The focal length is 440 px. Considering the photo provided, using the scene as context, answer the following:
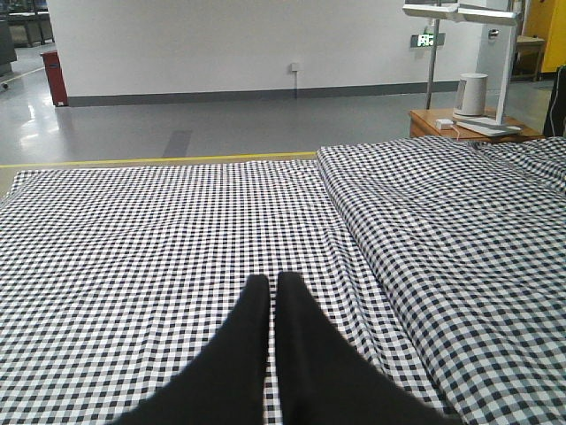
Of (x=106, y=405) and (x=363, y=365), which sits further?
(x=106, y=405)

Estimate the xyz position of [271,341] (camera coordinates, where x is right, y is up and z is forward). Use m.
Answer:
(0.000, -0.032, 0.095)

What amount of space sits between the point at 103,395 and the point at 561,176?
1.177 meters

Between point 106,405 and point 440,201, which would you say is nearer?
point 106,405

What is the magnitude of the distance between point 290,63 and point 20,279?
153.50 inches

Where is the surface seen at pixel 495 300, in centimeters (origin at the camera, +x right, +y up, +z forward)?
(35.0, -16.5, 69.1)

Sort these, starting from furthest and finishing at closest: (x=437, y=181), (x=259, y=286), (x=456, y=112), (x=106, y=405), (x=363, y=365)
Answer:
(x=456, y=112) > (x=437, y=181) > (x=106, y=405) > (x=259, y=286) > (x=363, y=365)

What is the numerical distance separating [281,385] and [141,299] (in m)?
0.799

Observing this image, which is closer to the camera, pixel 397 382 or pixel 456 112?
pixel 397 382

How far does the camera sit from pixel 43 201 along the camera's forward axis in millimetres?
1274

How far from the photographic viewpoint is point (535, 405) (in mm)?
500

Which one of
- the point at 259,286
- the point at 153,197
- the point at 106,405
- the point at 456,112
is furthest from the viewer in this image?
the point at 456,112

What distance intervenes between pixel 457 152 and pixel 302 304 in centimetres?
131.7

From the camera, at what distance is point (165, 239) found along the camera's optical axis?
1048mm

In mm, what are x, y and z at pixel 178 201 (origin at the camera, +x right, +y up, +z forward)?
(-266, -18, 1241)

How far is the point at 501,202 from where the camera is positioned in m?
1.002

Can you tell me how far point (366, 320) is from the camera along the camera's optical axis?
76.4 centimetres

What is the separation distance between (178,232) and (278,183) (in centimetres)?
37.6

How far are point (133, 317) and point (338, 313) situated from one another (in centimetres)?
36.9

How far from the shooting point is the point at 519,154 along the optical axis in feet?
4.444

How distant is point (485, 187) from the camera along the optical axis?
107.7cm

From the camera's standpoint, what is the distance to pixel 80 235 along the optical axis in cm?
107.9

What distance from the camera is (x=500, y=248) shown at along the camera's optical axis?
830mm
